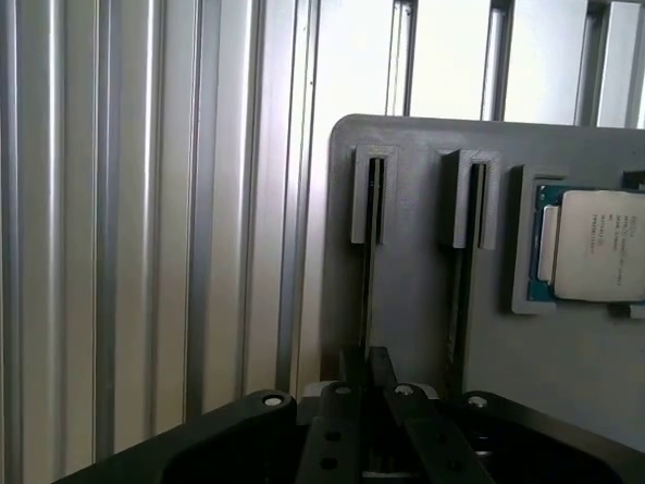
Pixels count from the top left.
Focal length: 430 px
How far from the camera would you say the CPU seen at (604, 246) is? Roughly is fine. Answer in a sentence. The camera is 16cm from the CPU seen at (604, 246).
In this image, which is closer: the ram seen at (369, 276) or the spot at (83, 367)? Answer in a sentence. That would be the ram seen at (369, 276).
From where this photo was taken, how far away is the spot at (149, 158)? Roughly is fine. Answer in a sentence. It's about 18cm away.
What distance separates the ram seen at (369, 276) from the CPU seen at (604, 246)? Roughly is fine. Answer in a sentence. It comes to 9cm.
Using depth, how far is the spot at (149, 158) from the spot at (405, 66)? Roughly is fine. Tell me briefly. Looks like 11cm.
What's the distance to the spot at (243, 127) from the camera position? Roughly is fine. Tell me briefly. 18cm from the camera.
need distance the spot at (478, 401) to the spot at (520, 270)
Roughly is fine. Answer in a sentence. It's about 8cm.
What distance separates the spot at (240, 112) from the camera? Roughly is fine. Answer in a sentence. It's roughly 18cm from the lens.
